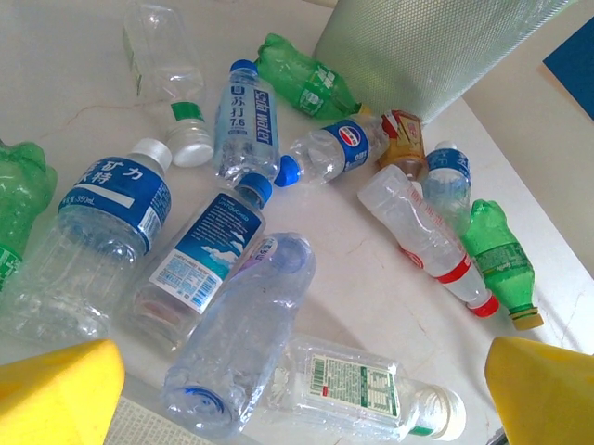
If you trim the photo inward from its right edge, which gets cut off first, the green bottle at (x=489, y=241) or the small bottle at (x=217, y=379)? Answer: the green bottle
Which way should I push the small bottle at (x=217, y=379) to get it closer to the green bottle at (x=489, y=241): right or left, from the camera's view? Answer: right
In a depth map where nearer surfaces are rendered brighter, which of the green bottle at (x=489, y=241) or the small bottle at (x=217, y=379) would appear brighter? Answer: the small bottle
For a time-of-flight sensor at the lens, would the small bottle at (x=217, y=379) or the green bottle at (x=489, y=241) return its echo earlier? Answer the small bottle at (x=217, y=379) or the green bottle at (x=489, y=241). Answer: the small bottle
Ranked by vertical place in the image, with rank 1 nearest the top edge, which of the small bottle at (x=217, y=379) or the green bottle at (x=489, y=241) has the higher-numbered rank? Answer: the small bottle
